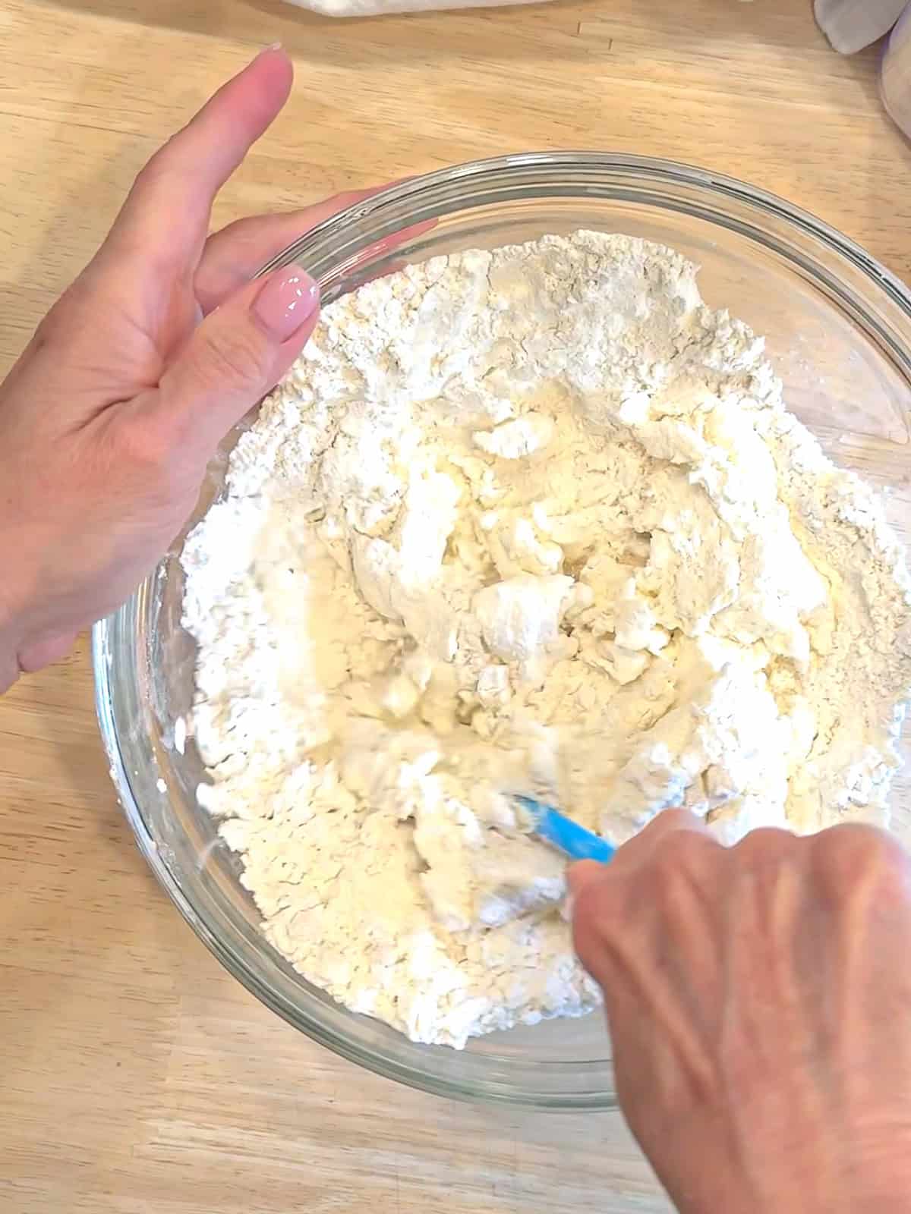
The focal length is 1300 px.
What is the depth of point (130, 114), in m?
0.420
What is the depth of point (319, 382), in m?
0.390
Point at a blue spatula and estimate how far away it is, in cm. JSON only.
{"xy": [565, 831], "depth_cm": 38.7}
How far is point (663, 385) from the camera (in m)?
0.401
